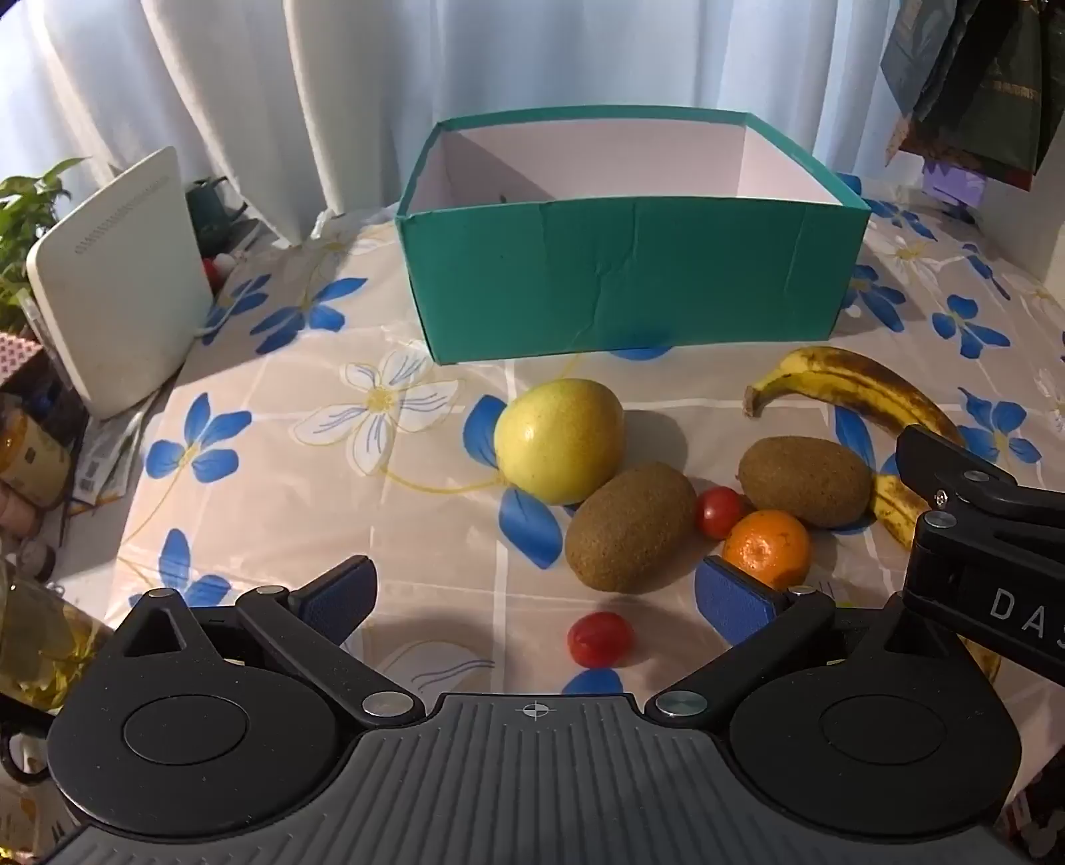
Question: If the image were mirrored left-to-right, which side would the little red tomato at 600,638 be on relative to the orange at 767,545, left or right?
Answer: Right

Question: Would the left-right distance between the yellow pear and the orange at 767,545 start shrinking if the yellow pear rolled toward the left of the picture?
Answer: No

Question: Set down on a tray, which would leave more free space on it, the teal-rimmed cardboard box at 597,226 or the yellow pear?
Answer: The yellow pear

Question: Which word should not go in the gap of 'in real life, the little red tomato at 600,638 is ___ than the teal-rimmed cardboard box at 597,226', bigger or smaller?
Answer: Bigger

